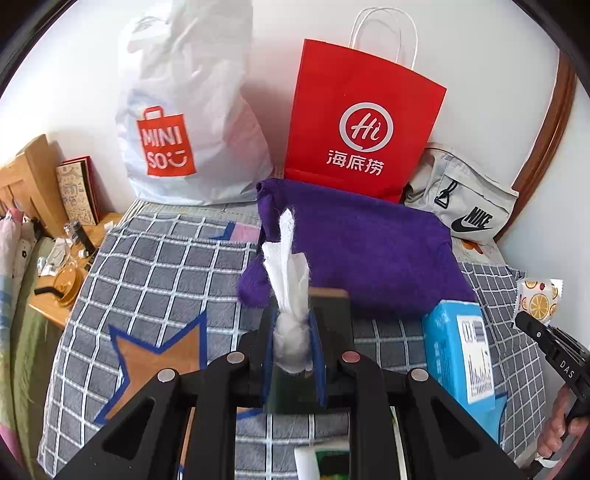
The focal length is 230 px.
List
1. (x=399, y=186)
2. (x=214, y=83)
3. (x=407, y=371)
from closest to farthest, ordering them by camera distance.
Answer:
(x=214, y=83)
(x=407, y=371)
(x=399, y=186)

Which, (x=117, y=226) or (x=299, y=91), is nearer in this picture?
(x=299, y=91)

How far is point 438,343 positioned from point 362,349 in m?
0.102

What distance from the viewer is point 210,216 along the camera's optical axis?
1.098 feet

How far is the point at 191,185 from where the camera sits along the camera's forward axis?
0.949 ft

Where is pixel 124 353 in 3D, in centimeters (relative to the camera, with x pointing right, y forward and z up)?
(-19.0, 18.8, -10.9)

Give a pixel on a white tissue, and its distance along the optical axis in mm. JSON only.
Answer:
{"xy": [290, 281], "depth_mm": 122}

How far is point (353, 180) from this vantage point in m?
0.368

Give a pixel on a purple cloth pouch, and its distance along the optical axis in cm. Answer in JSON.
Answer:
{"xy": [361, 247], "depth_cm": 34.2}

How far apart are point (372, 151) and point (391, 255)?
0.565 ft

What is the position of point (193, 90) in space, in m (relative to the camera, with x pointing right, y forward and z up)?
(-0.108, 0.182, 0.182)

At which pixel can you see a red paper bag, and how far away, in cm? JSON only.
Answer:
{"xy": [361, 122], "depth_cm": 28.4}

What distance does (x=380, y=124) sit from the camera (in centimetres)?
28.3

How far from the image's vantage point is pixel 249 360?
74 millimetres

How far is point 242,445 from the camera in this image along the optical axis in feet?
0.526

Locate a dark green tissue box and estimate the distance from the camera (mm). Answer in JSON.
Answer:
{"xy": [291, 394], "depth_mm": 154}

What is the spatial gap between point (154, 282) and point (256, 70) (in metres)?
0.391

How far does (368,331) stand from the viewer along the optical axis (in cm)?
26.0

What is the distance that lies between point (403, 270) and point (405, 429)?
0.311m

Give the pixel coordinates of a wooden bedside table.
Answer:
[55, 304]

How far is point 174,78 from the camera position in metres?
0.164

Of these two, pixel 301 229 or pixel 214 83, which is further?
pixel 301 229

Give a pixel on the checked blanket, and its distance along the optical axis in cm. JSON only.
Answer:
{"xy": [166, 266], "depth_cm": 27.1}
